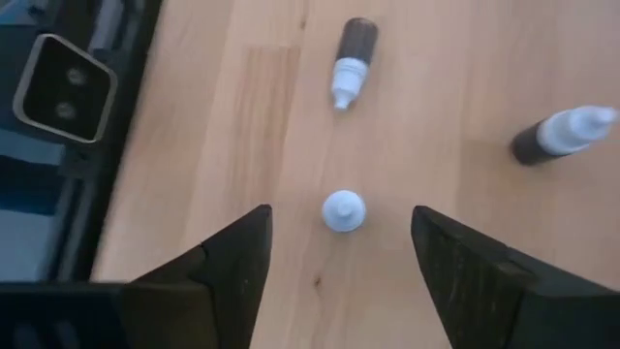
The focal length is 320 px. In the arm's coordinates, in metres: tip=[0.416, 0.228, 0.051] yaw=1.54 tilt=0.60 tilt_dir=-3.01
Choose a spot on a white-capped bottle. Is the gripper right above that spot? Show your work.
White-capped bottle: at (565, 134)
Where the gripper would land: (342, 233)
Gap right in the picture ≈ 0.092 m
Gap up in the picture ≈ 0.039 m
Picture right, in the arm's axes = (cos(yaw), sin(yaw)) = (cos(1.54), sin(1.54)) = (0.031, 1.000)
Picture up, in the arm's axes = (-sin(yaw), cos(yaw)) = (-1.000, 0.031)
Move = gap right * picture right + gap up * picture up = 0.092 * (0.031, 1.000) + 0.039 * (-1.000, 0.031) = (-0.036, 0.093) m
New position = tip + move = (0.416, 0.228) + (-0.036, 0.093) = (0.380, 0.321) m
Length of the move = sqrt((-0.036)^2 + 0.093^2) = 0.100 m
Lined up (within 0.02 m)? 0.100 >= 0.02, so no
